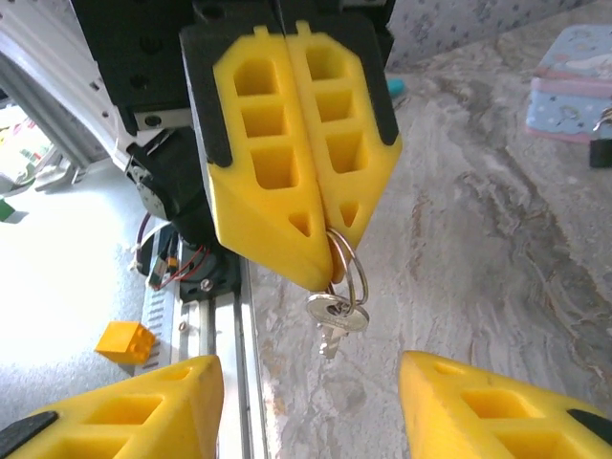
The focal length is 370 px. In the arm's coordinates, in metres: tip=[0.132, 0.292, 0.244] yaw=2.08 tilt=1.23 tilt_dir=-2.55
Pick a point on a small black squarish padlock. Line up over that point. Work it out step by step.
Small black squarish padlock: at (596, 160)
Going straight down, the gripper lands: below the image
Gap right in the image ≈ 0.268 m
Gap up in the image ≈ 0.285 m
Image right, in the arm's axes = (cos(yaw), sin(yaw)) = (cos(2.08), sin(2.08)) = (-0.487, 0.873)
Image up, in the arm's axes = (-sin(yaw), cos(yaw)) = (-0.873, -0.487)
Move = gap right × image right + gap up × image up = 0.268 × (-0.487, 0.873) + 0.285 × (-0.873, -0.487) = (-0.379, 0.095) m
Goal = tip + move = (0.132, 0.292) + (-0.379, 0.095) = (-0.247, 0.387) m
Distance to move = √((-0.379)² + 0.095²) = 0.391 m
Already lined up (within 0.02 m)? 0.391 ≥ 0.02, so no
